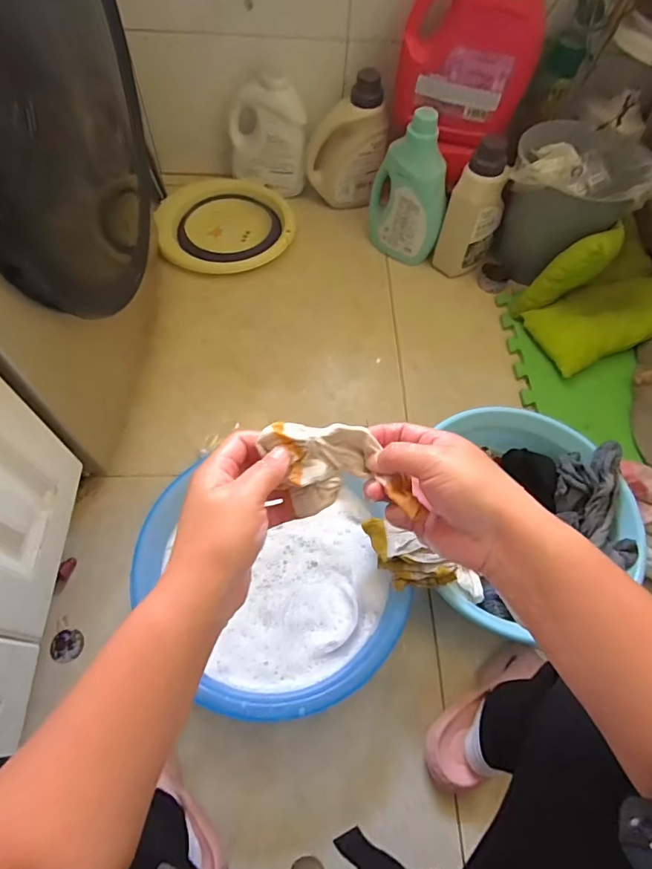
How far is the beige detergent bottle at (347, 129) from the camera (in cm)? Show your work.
Opposite edges: (375, 68), (328, 206)
Actual size ≈ 33.0 cm
Size in pixels = √((375 − 328)² + (206 − 68)²) = 146 px
Focal length ≈ 470 px
Depth = focal length × actual size / size in pixels = 470 × 33.0 / 146 = 106.2 cm
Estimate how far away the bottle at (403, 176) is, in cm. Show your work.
Opposite edges: (429, 107), (395, 260)
Actual size ≈ 32.8 cm
Size in pixels = √((429 − 395)² + (260 − 107)²) = 157 px
Depth = focal length × actual size / size in pixels = 470 × 32.8 / 157 = 98.2 cm
